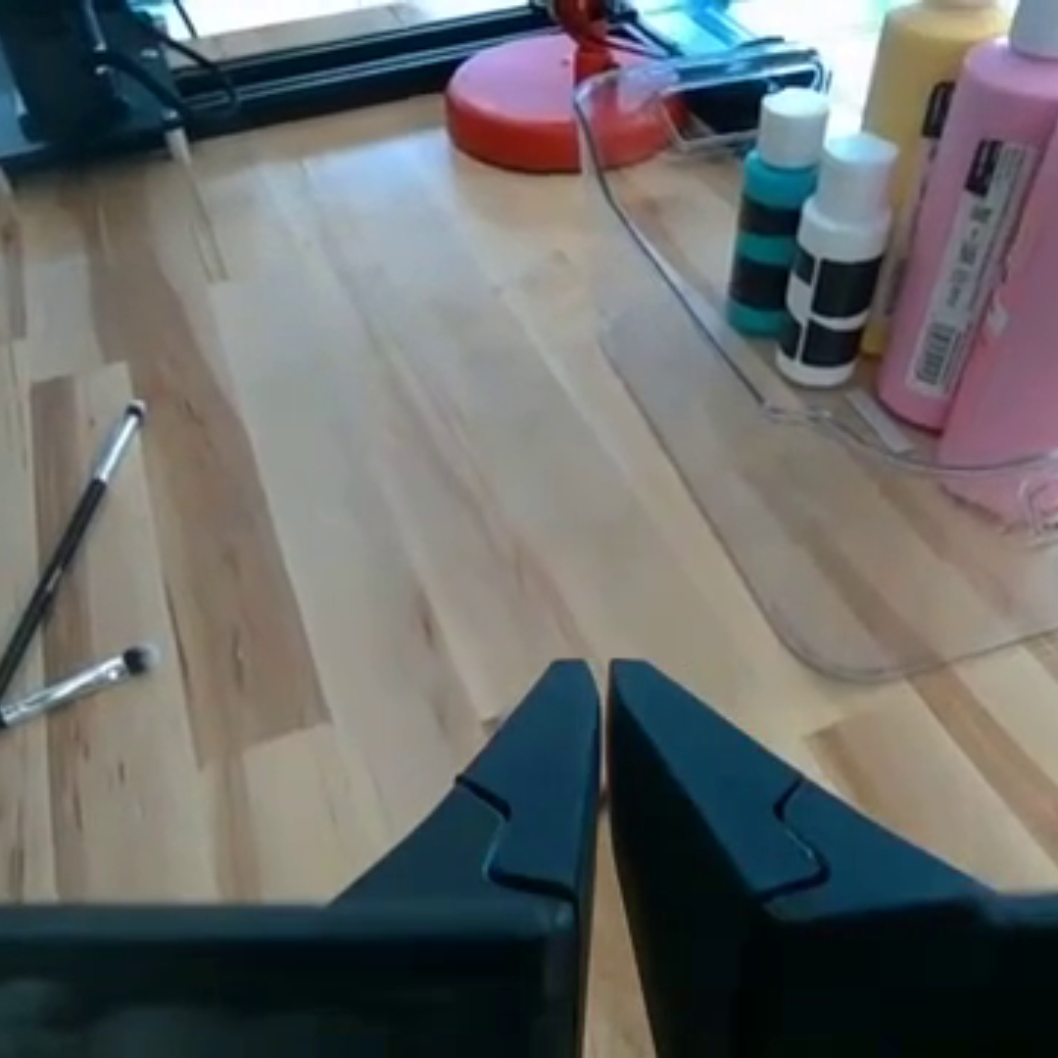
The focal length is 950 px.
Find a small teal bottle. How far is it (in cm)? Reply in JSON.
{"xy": [792, 121], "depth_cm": 36.9}
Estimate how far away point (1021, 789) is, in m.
0.283
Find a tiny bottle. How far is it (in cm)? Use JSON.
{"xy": [844, 221], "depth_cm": 36.1}
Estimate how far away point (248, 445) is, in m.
0.402
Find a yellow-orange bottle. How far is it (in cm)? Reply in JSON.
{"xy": [924, 83], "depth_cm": 34.0}
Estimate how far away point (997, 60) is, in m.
0.304
